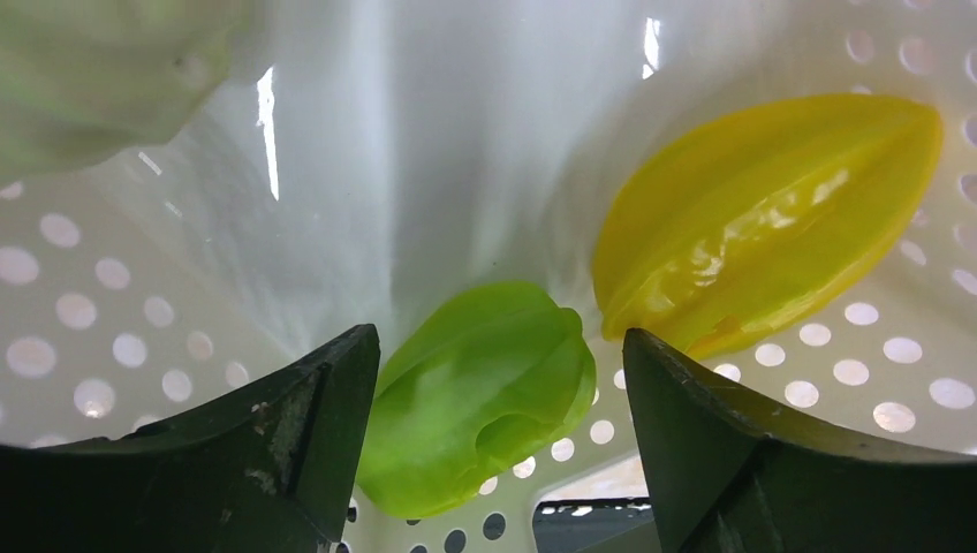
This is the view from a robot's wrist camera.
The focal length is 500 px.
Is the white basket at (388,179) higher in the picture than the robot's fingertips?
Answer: yes
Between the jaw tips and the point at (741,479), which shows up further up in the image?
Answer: the jaw tips
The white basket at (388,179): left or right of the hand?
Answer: left
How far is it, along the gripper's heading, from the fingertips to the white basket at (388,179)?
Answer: 1.3 inches
